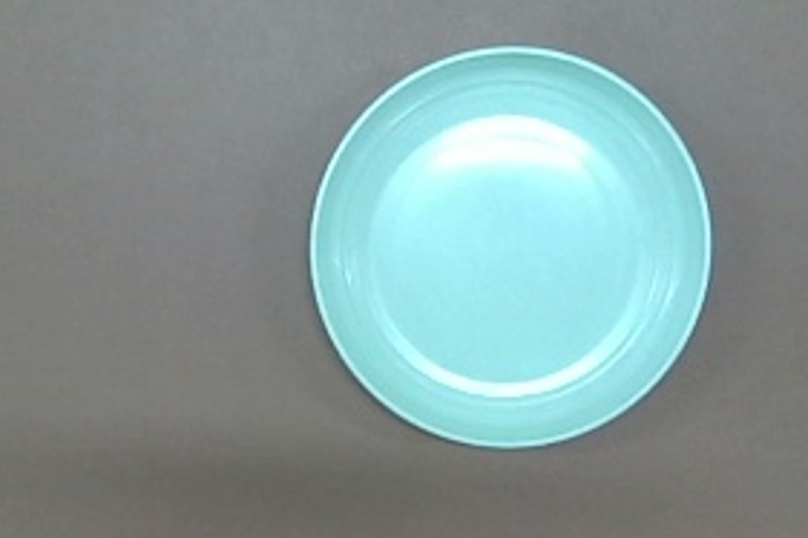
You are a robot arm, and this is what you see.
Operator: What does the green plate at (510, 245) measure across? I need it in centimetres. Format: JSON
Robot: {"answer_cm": 19.9}
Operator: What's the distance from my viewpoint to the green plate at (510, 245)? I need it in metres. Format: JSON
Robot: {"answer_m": 0.570}
